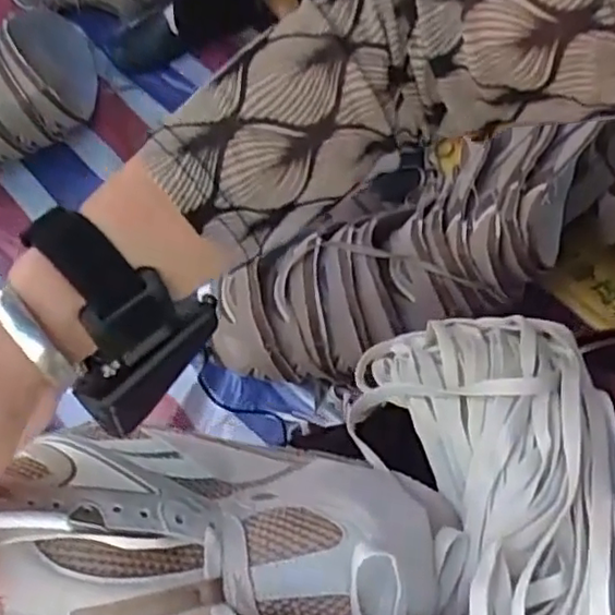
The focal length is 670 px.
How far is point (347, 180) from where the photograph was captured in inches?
11.39

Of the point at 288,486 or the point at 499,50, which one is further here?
the point at 288,486

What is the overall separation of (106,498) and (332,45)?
217 mm

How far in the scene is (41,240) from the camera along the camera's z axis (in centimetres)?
25.4

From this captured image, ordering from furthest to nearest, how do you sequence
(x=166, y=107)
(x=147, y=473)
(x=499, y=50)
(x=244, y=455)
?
(x=166, y=107)
(x=244, y=455)
(x=147, y=473)
(x=499, y=50)

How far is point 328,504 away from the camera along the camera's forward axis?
1.005 feet

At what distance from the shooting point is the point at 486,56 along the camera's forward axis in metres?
0.245

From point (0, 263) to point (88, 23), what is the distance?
56.2 centimetres

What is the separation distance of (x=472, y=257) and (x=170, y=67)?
0.737 metres

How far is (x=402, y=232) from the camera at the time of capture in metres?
0.810

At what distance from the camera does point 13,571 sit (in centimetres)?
28.1

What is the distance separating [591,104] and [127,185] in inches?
6.86

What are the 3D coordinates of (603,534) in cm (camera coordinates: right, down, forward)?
(12.0, 9.2, 28.4)

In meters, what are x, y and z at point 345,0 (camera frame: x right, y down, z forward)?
(0.015, -0.123, 0.264)

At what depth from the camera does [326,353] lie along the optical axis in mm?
793

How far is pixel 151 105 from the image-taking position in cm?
115.9

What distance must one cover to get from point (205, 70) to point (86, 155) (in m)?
0.304

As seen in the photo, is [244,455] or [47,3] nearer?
[244,455]

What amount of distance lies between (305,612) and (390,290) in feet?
1.713

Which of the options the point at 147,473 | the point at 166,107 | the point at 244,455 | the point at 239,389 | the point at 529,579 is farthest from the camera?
the point at 166,107

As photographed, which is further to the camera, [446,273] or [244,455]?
[446,273]

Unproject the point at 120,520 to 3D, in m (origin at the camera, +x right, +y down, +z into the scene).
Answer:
(-0.082, 0.093, 0.293)

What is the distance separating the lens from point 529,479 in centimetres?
30.6
